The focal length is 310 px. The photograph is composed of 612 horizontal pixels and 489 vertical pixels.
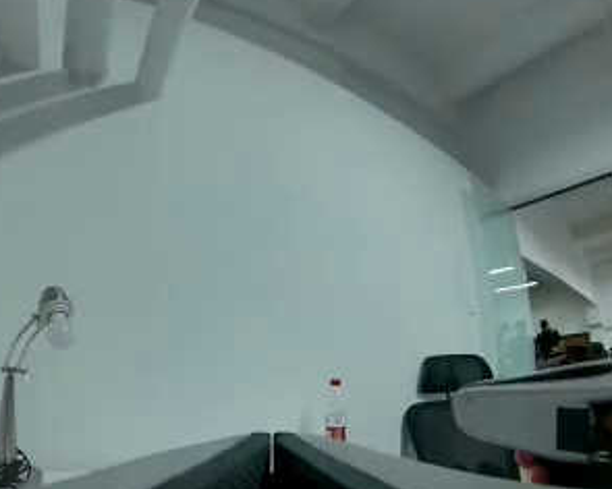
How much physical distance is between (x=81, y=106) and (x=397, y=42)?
8.477 ft

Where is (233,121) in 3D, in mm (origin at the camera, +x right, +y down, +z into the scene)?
(-264, -469, 1130)

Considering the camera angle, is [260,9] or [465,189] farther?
[465,189]

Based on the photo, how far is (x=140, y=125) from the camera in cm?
90.6

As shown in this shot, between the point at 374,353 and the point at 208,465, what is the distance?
121.4cm

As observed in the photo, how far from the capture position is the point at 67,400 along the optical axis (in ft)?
1.85

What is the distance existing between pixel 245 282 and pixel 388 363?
27.67 inches

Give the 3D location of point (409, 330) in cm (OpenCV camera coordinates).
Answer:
(47.4, 38.1, 135.9)

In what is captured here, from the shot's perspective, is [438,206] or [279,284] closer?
[279,284]

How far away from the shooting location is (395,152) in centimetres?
173.3

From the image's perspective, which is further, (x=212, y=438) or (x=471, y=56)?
(x=471, y=56)

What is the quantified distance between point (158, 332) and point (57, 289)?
13.96 inches

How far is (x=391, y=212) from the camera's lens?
152.8 centimetres

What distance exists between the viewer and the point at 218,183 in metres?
1.01

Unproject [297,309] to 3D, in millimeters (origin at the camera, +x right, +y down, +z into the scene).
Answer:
(-26, 220, 1036)

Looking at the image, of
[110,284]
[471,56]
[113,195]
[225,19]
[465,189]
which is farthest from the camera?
[471,56]

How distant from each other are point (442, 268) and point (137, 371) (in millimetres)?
1565

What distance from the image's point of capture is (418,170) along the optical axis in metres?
1.83

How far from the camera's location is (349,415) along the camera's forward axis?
1.03 meters

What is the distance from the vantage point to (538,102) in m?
2.54

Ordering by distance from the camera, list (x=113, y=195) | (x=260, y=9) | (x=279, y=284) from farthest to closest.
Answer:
(x=260, y=9) > (x=279, y=284) > (x=113, y=195)

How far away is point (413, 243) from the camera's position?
1570mm

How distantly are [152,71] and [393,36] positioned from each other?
2320 millimetres
